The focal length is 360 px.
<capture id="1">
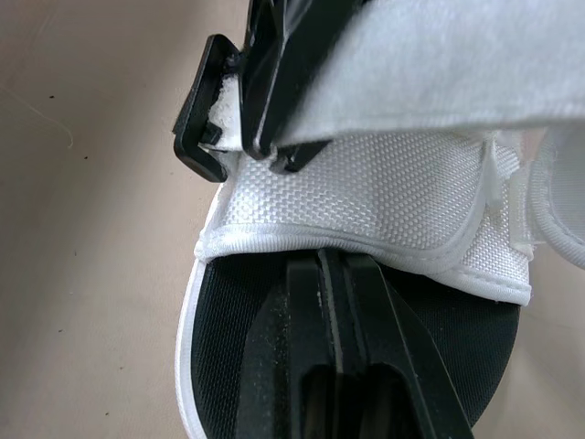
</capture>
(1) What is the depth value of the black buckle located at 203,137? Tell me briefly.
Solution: Somewhere near 76mm.
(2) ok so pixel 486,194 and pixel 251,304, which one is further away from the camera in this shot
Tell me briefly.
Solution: Probably pixel 486,194.
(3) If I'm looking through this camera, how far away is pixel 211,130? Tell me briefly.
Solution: The camera is 76mm from pixel 211,130.
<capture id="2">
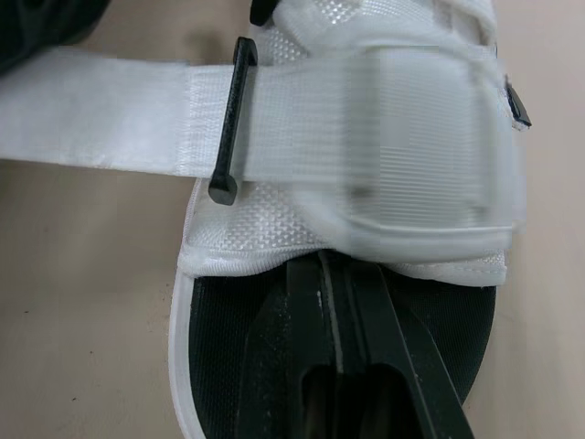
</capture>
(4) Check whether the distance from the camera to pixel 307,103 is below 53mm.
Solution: Nope
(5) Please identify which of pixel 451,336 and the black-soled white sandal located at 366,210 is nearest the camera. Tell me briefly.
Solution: It's the black-soled white sandal located at 366,210.
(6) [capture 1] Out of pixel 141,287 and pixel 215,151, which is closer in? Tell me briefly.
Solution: Going with pixel 215,151.
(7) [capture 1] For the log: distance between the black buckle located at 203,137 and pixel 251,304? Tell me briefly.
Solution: ~44mm
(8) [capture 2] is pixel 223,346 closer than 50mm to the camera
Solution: Nope
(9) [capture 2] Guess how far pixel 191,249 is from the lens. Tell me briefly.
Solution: I'd say 86mm.
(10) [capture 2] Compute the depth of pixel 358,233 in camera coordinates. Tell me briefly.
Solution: Approximately 66mm.
